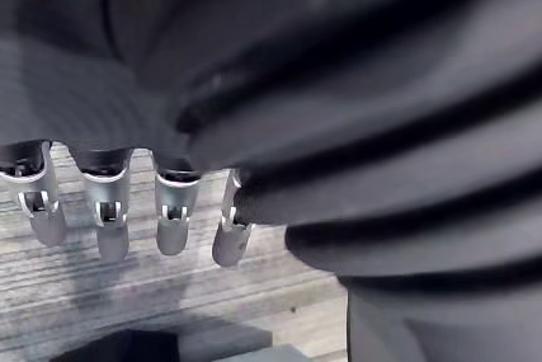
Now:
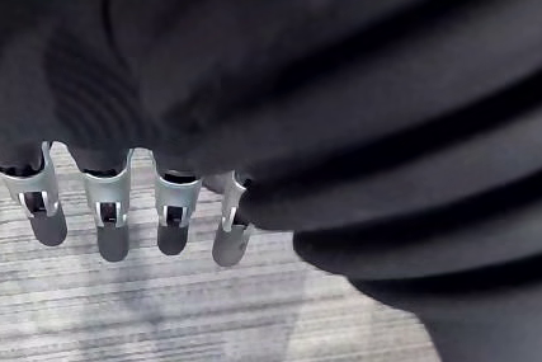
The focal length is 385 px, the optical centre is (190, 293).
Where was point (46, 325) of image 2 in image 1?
out of view
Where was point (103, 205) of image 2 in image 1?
on the gripper
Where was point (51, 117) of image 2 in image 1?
on the gripper
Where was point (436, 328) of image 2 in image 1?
on the gripper
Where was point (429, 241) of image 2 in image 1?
on the gripper
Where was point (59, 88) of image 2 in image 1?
on the gripper
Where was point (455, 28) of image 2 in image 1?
on the gripper
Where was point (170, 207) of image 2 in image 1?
on the gripper
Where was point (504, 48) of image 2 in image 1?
on the gripper
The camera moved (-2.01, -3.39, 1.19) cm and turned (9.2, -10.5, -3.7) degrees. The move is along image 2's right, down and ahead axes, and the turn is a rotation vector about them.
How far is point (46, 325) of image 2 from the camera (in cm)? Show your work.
Same point in image 1: out of view, so can't triangulate
Depth by eye ≈ 46.4 cm
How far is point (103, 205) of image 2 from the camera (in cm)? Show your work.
Same point in image 1: it moves with the camera, so can't triangulate
Depth by eye ≈ 14.3 cm
